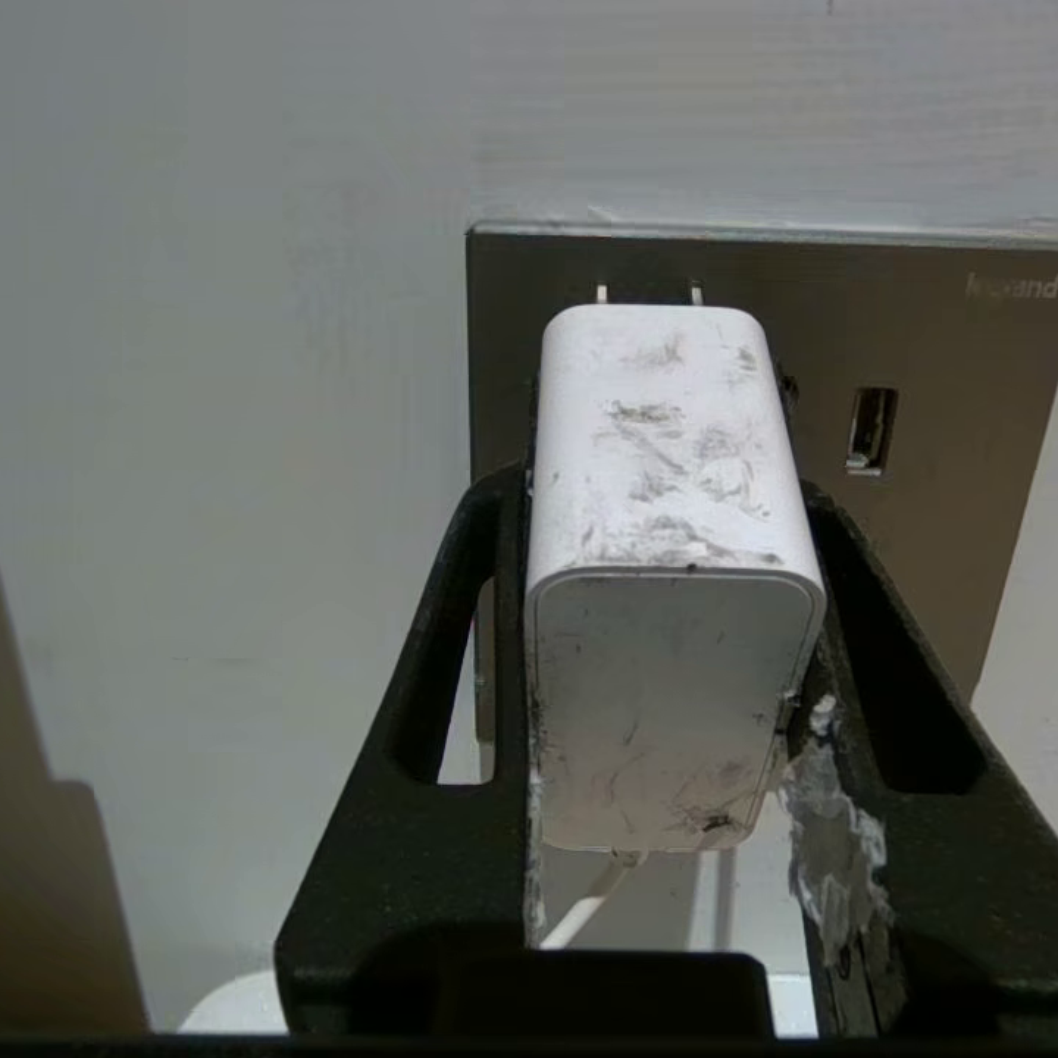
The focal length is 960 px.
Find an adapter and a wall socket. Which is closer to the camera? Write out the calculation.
Adapter: at (666, 575), depth ≈ 9.0 cm
Wall socket: at (917, 354), depth ≈ 14.3 cm
Compare the depths: 9.0 < 14.3
Closer: adapter
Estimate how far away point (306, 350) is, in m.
0.158
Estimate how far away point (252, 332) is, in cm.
15.8
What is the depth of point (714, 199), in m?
0.143
